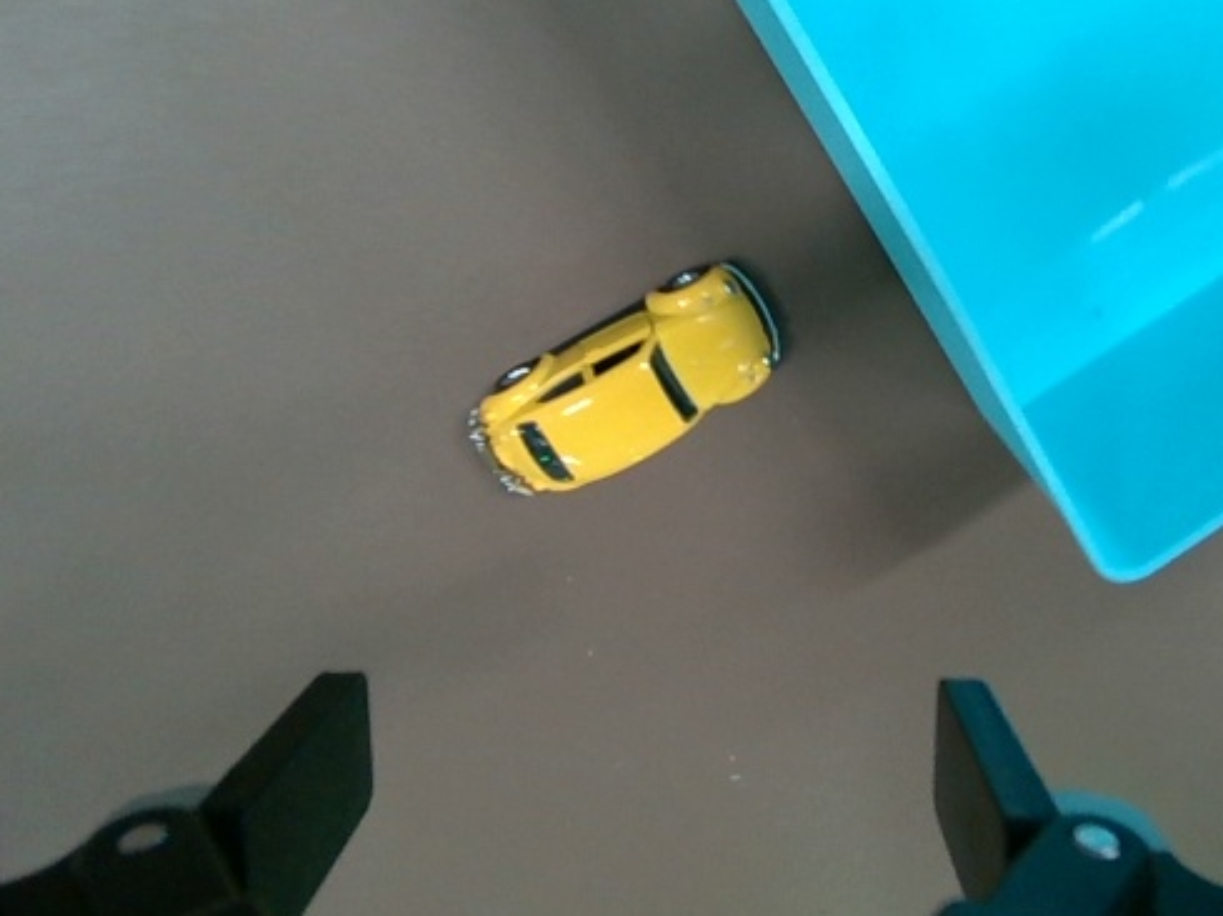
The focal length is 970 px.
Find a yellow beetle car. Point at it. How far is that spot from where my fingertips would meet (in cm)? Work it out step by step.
Where the fingertips would meet: pixel (662, 702), depth ≈ 16.4 cm
Yellow beetle car: pixel (578, 414), depth ≈ 32.8 cm
Forward = object depth - fingertip depth = 32.8 - 16.4 = 16.4 cm
Right of the fingertips ≈ -3.9 cm
Down from the fingertips ≈ -3.8 cm
Distance = √(forward² + right² + down²) = √(16.4² + (-3.9)² + (-3.8)²) = 17.3 cm
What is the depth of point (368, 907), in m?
0.417
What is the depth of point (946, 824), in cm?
14.0
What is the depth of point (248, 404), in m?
0.338
